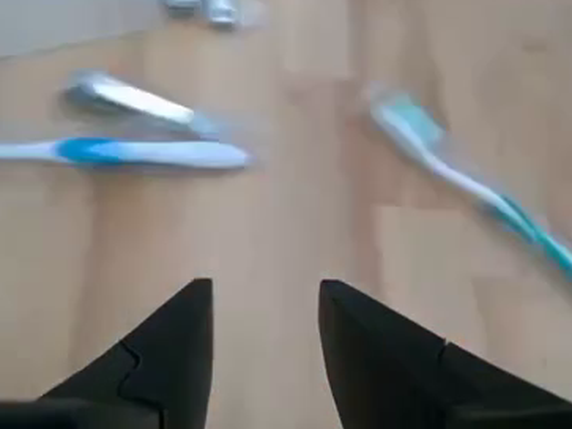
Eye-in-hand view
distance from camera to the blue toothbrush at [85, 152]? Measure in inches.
9.0 inches.
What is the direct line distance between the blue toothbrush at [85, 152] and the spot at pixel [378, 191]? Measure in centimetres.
14.3 centimetres.
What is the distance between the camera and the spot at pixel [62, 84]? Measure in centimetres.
25.1 centimetres.
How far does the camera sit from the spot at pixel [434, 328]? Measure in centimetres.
23.5 centimetres.
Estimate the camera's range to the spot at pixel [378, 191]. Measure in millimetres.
261 millimetres.
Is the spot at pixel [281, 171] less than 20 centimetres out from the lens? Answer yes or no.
No.
